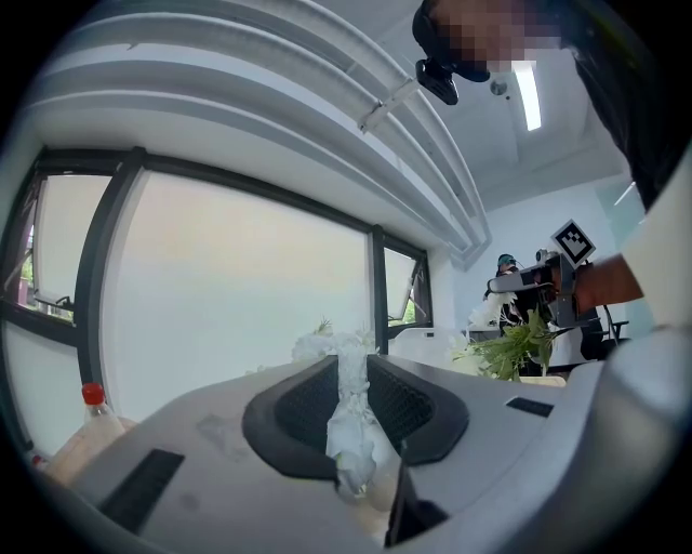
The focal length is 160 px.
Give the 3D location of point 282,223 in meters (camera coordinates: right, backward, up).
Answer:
(-0.367, -0.859, 0.302)

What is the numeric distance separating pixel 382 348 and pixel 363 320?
0.797ft

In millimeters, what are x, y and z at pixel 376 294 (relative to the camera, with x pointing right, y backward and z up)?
(211, -1181, -131)

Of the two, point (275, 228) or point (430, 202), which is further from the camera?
point (430, 202)

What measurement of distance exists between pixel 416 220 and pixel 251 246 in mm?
1163

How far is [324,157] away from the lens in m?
0.695

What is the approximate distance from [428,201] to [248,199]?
1315 millimetres

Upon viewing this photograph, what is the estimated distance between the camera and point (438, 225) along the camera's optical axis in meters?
1.530

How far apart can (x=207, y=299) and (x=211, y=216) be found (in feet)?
1.275

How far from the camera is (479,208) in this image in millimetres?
1202

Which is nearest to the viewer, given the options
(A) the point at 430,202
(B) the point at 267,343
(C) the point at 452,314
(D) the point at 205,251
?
(D) the point at 205,251

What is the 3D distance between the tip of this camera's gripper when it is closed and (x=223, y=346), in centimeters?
79.1

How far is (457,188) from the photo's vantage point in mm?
2042

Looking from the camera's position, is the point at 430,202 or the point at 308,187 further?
the point at 430,202

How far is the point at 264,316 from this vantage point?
0.737 metres

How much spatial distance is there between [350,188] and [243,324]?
2.923ft

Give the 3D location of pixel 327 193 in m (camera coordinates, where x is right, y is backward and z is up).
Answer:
(-0.121, -0.878, 0.485)

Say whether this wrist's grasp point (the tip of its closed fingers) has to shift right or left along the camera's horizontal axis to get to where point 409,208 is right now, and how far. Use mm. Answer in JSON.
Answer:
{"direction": "right", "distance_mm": 461}

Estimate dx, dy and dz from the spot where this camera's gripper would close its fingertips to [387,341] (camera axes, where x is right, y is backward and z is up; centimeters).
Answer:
(28.2, -102.0, -41.8)

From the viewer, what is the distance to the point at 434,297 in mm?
1630

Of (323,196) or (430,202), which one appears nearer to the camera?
(323,196)

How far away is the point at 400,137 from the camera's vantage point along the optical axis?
0.684 metres

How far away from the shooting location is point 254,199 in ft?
2.513

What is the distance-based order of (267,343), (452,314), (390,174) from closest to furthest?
(267,343), (390,174), (452,314)

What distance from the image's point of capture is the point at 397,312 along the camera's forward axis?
1.648 metres

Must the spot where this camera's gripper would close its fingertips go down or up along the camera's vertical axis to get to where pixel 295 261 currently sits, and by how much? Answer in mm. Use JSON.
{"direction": "up", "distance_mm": 141}

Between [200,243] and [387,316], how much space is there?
121.5 centimetres
